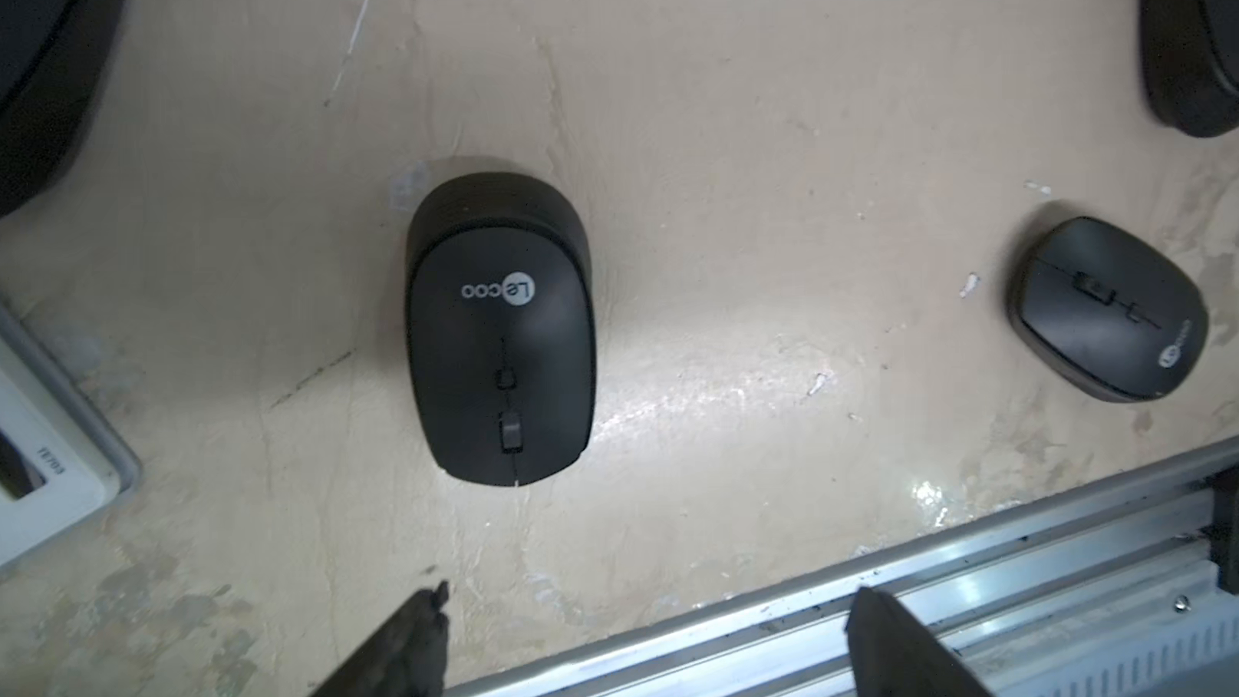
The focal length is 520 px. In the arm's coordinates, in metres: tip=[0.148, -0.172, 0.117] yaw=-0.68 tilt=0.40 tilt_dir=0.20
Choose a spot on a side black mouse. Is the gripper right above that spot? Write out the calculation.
Side black mouse: at (1227, 14)
Spot straight below the gripper: (593, 424)
Offset right in the image: about 0.247 m
Offset up in the image: about 0.142 m
Image right, in the arm's axes = (cos(yaw), sin(yaw)) = (cos(-0.68), sin(-0.68)) = (0.778, -0.629)
Image up, in the arm's axes = (-sin(yaw), cos(yaw)) = (0.629, 0.778)
Move = offset right * image right + offset up * image up = 0.247 * (0.778, -0.629) + 0.142 * (0.629, 0.778) = (0.281, -0.045) m
Target = tip + move = (0.148, -0.172) + (0.281, -0.045) = (0.429, -0.217) m
Distance to move = sqrt(0.281^2 + (-0.045)^2) = 0.285 m
Lined up (within 0.02 m)? 0.285 >= 0.02, so no
